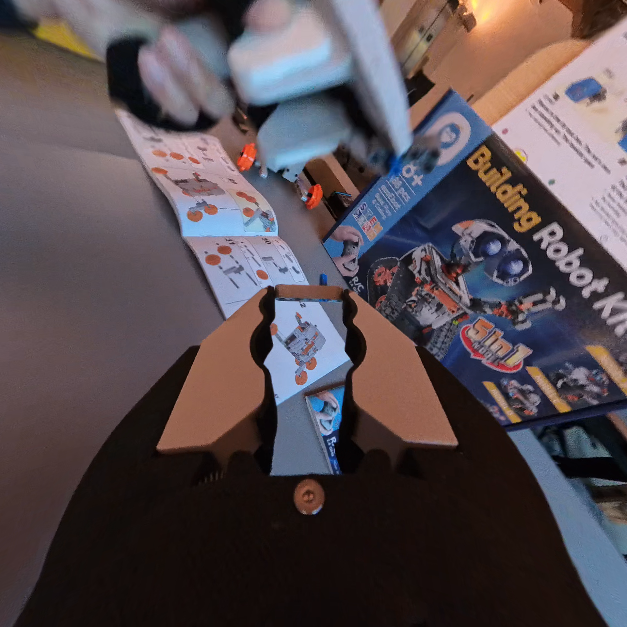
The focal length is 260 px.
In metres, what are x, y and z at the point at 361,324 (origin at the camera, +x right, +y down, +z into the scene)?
(0.019, 0.004, 0.104)

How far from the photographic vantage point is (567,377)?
0.235 meters

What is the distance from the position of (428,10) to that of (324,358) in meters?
7.513

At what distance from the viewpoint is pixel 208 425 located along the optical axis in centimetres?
6.7

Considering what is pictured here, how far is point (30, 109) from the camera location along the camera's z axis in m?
0.234

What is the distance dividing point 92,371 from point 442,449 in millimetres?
198

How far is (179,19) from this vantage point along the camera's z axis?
0.130 m

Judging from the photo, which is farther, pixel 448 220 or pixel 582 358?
pixel 448 220

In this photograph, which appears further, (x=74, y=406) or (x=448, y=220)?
(x=448, y=220)

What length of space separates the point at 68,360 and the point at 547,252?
1.216 feet

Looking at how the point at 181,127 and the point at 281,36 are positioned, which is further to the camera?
the point at 181,127

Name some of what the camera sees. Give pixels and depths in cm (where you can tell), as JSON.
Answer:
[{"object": "short grey beam", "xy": [308, 292], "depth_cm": 15.1}, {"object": "dark blue kit box", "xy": [475, 271], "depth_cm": 26.9}, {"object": "open instruction booklet", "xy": [217, 217], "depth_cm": 28.2}, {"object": "worktop", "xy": [85, 254], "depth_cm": 19.9}, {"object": "blue peg", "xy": [323, 279]}]

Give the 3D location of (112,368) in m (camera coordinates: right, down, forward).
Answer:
(-0.131, 0.036, 0.172)

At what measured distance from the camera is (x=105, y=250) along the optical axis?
209 mm

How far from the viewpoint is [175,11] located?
12.8 centimetres

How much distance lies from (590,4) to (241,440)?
7.216 meters

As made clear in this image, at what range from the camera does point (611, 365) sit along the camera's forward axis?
0.215 meters

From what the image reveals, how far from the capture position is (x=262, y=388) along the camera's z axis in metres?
0.077
